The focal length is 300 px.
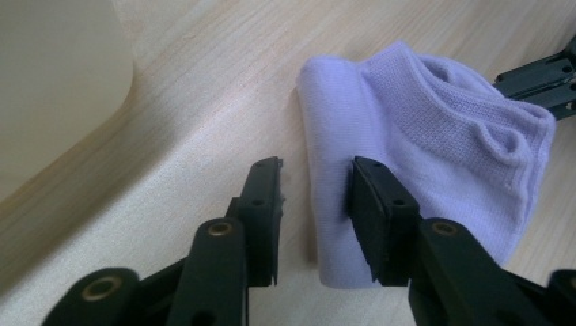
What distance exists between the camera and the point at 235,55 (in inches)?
5.07

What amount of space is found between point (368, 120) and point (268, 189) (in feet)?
0.180

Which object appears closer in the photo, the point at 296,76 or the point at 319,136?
the point at 319,136

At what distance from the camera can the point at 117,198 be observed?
0.107m

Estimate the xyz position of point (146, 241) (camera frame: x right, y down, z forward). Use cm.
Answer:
(-5.2, 2.8, 10.7)

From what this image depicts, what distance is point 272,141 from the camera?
12.6cm

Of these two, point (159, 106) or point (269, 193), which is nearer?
point (269, 193)

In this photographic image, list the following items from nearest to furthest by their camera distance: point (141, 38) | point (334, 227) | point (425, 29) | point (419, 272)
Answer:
1. point (419, 272)
2. point (334, 227)
3. point (141, 38)
4. point (425, 29)

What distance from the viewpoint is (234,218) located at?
76mm

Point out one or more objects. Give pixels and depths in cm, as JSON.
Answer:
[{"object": "sock", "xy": [421, 136], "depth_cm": 11.9}]

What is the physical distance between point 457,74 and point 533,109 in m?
0.030

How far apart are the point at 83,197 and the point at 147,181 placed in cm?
2.2

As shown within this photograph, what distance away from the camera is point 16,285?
0.095 m

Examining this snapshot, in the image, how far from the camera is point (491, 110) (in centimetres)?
11.5

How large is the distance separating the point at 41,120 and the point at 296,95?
9.0 cm

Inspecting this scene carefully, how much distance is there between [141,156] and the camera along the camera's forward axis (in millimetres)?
112

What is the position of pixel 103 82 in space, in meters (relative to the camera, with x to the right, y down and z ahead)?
(-0.058, -0.025, 0.091)

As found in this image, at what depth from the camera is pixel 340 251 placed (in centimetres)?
9.7
